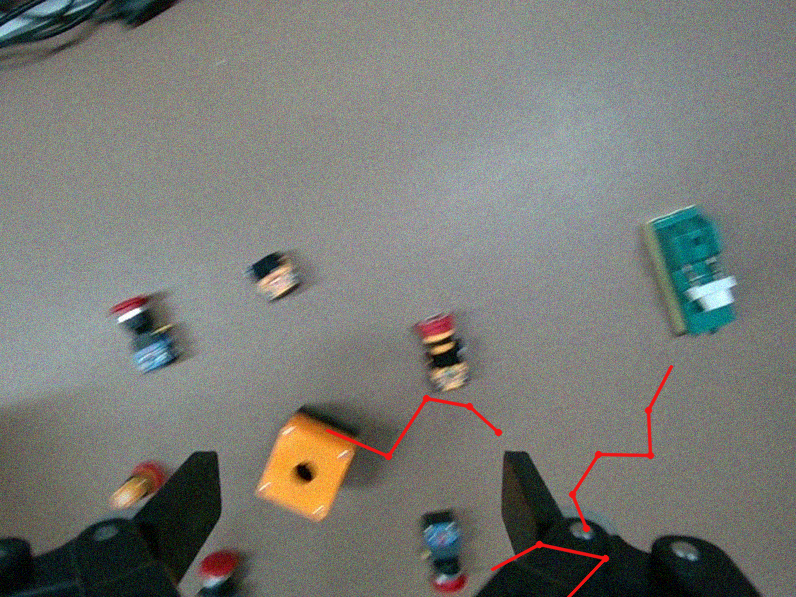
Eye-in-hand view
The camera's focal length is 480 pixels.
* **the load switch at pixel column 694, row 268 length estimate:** 12.3 cm
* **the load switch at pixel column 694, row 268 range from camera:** 45.5 cm
